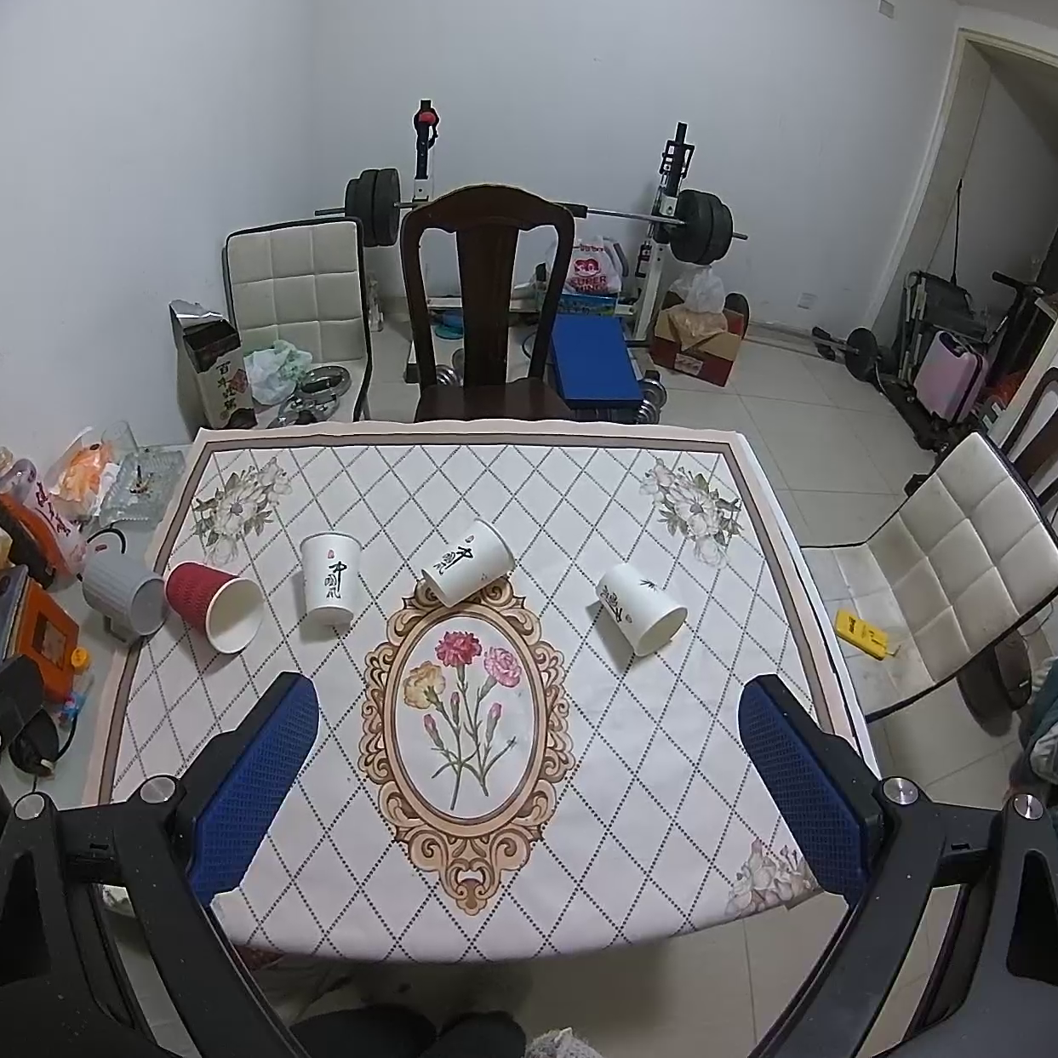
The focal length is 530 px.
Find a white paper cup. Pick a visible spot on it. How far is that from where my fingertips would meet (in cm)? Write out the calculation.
Where the fingertips would meet: at (531, 675), depth ≈ 12.9 cm
White paper cup: at (637, 606), depth ≈ 54.7 cm
Forward = object depth - fingertip depth = 54.7 - 12.9 = 41.8 cm
Right of the fingertips ≈ 11.7 cm
Down from the fingertips ≈ 4.4 cm
Distance = √(forward² + right² + down²) = √(41.8² + 11.7² + 4.4²) = 43.6 cm
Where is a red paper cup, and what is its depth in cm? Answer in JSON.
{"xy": [225, 606], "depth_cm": 51.2}
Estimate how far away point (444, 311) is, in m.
2.302
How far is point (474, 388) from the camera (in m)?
1.415
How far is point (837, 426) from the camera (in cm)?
216.9
